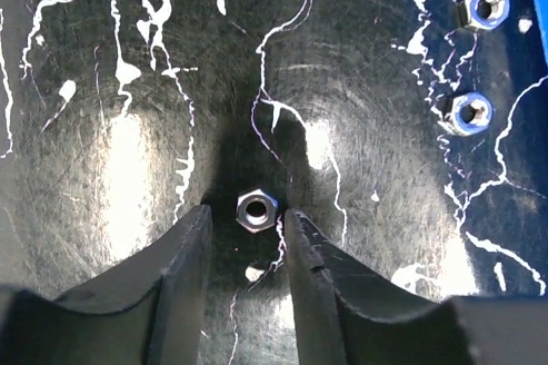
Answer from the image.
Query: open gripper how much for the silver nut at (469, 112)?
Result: 15 mm.
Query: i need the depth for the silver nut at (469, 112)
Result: 147 mm.
